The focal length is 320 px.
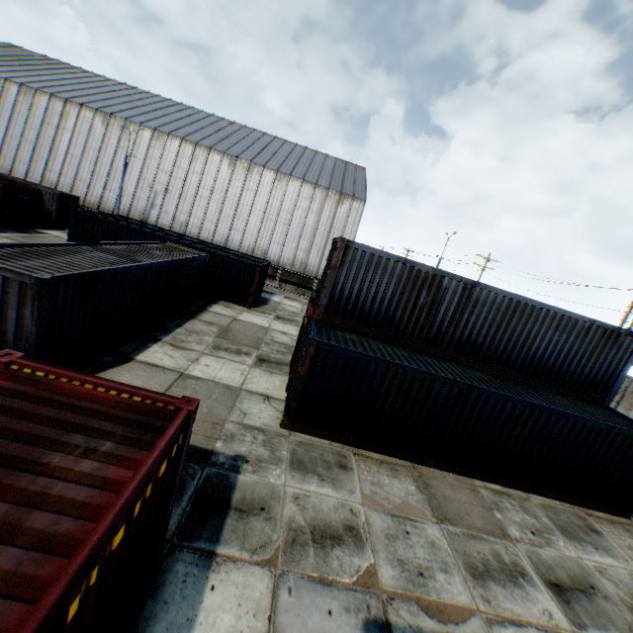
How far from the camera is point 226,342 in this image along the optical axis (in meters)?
14.7

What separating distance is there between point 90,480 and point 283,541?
14.8 feet

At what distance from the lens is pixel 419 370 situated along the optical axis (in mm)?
9305

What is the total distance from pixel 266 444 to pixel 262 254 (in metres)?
27.3

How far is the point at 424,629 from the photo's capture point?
5383mm

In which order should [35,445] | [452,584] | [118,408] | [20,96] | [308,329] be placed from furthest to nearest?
[20,96] → [308,329] → [452,584] → [118,408] → [35,445]

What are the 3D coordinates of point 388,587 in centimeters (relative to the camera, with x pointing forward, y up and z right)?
(590, -504, 134)

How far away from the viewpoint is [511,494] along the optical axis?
1004 cm

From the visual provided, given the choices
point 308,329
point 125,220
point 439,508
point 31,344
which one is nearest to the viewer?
point 31,344

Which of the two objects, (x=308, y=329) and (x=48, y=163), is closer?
(x=308, y=329)

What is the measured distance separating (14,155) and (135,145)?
11.5 meters

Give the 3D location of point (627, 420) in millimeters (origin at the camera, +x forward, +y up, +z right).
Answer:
(11469, -3781, 11272)

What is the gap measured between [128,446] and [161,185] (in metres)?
35.6

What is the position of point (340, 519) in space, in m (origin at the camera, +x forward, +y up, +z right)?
(7.04, -4.52, 0.54)

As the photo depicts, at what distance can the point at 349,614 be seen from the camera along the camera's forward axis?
5.25 metres

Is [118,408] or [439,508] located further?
[439,508]

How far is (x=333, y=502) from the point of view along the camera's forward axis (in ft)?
24.4

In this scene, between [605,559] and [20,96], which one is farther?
[20,96]

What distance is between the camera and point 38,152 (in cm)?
3150

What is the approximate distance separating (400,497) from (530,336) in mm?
7907

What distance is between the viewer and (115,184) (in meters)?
32.2

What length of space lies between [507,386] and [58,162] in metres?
42.4

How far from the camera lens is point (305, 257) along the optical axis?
112 feet
